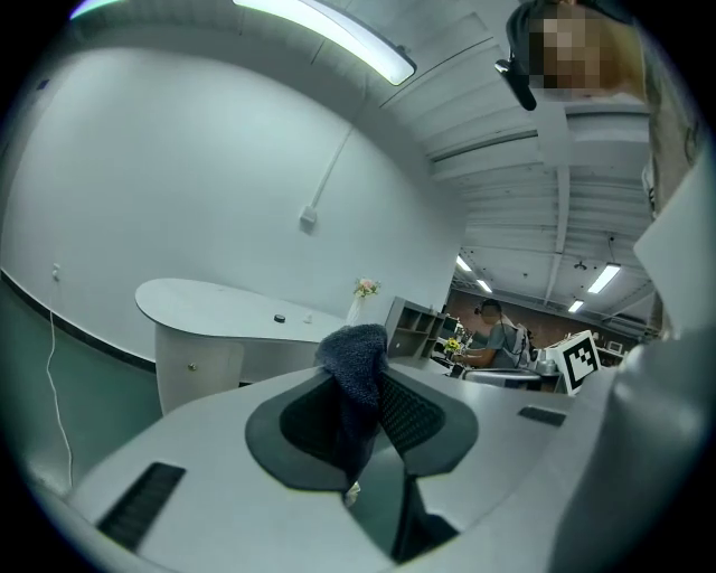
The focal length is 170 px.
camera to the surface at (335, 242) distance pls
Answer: 1.2 m
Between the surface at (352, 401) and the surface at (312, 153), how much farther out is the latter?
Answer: 0.9 m
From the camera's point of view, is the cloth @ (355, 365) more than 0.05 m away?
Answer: Yes
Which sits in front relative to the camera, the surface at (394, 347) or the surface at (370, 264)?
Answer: The surface at (370, 264)
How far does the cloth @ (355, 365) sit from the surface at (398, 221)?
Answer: 1.6 m
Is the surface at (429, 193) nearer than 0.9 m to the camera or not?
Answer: No
